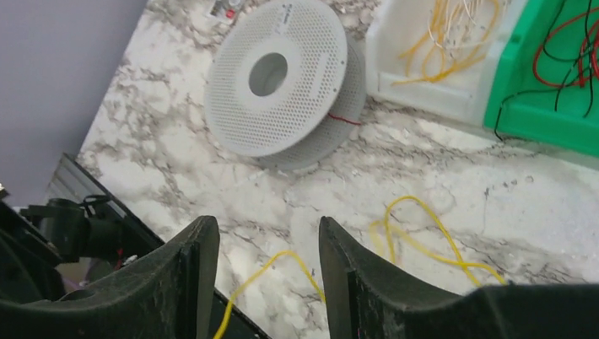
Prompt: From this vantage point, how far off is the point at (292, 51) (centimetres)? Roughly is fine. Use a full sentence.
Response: The depth at the point at (292, 51) is 42cm.

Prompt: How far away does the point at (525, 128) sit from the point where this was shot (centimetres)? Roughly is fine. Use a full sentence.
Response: From the lens, the point at (525, 128) is about 31cm away.

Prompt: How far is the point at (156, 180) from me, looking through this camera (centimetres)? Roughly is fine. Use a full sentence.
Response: In camera coordinates, the point at (156, 180) has a depth of 59cm.

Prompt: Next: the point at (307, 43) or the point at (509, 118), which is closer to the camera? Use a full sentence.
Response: In the depth comparison of the point at (307, 43) and the point at (509, 118), the closer one is the point at (509, 118).

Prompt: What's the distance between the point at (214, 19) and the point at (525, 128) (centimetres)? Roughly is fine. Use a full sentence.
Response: The actual distance between the point at (214, 19) and the point at (525, 128) is close to 49cm.

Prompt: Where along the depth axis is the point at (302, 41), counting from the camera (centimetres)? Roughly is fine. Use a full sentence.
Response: The camera is separated from the point at (302, 41) by 41cm.

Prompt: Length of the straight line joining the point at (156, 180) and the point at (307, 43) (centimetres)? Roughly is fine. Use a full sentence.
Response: The point at (156, 180) and the point at (307, 43) sit about 34cm from each other.

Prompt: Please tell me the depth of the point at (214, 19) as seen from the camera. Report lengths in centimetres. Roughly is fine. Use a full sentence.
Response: The point at (214, 19) is at a depth of 60cm.

